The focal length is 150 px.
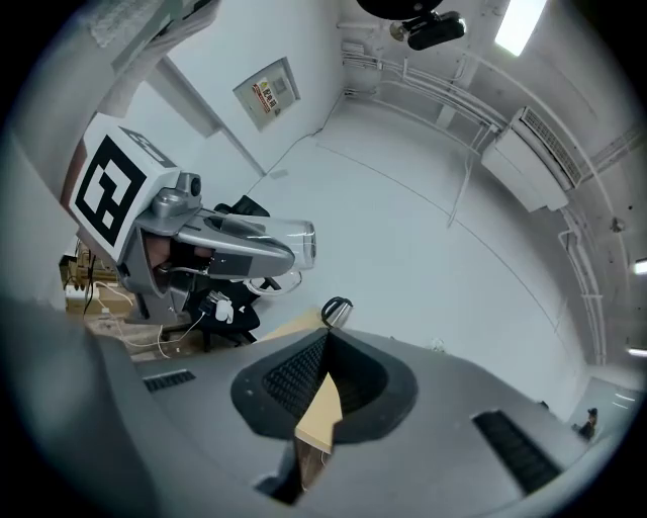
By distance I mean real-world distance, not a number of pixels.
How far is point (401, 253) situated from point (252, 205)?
4.140 feet

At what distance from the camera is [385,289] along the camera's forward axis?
3.708 feet

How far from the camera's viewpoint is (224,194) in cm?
116.9

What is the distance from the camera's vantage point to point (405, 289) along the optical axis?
1103 mm

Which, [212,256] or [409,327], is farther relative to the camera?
[409,327]

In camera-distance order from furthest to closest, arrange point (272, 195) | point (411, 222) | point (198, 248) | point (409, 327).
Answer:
point (272, 195) > point (411, 222) > point (409, 327) > point (198, 248)

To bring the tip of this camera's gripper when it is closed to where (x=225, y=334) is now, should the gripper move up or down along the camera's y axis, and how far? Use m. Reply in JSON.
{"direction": "down", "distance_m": 0.431}

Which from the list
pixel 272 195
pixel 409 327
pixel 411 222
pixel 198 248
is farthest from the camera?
pixel 272 195

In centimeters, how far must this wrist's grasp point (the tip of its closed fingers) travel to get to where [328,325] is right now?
96.4

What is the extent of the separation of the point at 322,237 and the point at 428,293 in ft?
3.219

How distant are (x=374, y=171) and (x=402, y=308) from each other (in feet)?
4.075

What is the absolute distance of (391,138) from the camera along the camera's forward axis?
132.1 centimetres

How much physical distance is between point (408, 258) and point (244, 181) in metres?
1.606

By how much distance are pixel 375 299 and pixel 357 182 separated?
1.047 meters

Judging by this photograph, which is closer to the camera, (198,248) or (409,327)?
(198,248)

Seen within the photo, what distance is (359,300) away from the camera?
1.148 m

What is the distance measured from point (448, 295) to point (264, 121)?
83.69 inches

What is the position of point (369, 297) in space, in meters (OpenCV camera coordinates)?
(0.345, 0.315, 1.140)

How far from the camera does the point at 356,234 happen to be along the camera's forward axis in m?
1.245

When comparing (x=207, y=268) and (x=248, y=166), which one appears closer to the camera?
(x=207, y=268)

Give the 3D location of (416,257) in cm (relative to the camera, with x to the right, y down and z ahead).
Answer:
(73.8, 0.1, 113.3)

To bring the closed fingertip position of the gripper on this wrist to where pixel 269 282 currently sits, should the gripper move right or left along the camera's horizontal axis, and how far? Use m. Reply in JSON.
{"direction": "left", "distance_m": 0.417}

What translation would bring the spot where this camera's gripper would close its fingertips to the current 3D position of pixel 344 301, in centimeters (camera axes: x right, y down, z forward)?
(13.6, 24.6, 88.8)

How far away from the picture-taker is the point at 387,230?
47.62 inches

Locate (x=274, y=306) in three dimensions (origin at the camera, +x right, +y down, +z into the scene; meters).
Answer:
(-0.431, 0.416, 1.236)

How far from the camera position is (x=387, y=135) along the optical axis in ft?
4.370

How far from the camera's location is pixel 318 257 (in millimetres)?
1264
